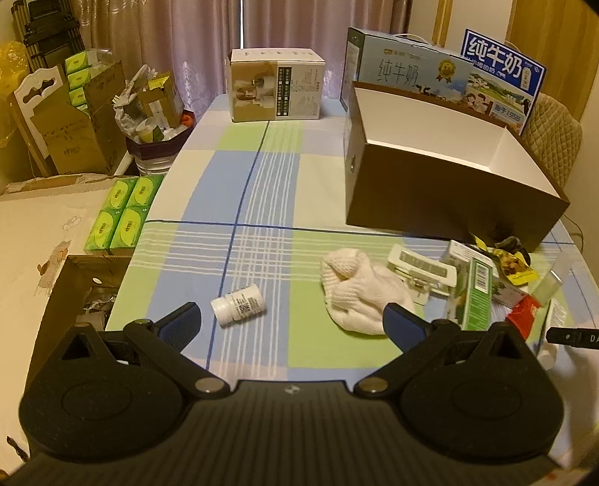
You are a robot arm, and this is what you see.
Where would the small white bottle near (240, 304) be in the camera's coordinate system (x right, y up, z backward)? Give x, y, z in centimetres.
Answer:
[-4.9, -6.0, -24.7]
